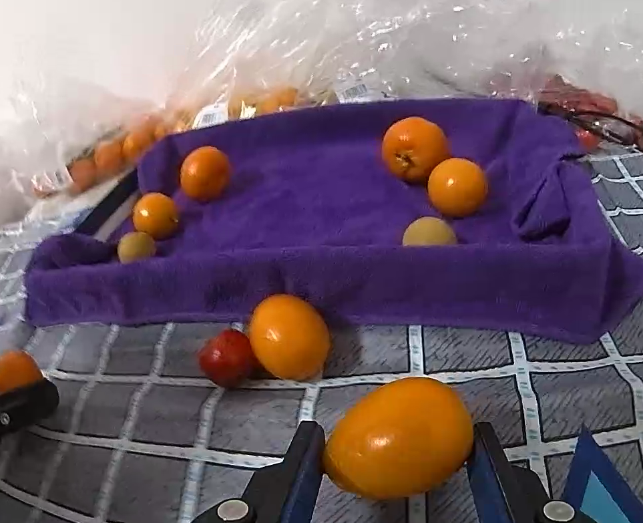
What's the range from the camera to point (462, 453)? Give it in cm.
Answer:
9.4 centimeters
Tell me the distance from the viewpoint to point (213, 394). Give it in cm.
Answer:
16.7 centimeters
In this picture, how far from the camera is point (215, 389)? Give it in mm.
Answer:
169 millimeters
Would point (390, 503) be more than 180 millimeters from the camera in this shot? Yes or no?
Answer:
no
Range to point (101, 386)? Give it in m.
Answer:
0.187 meters
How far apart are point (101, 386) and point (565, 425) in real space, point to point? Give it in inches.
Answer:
8.5 inches
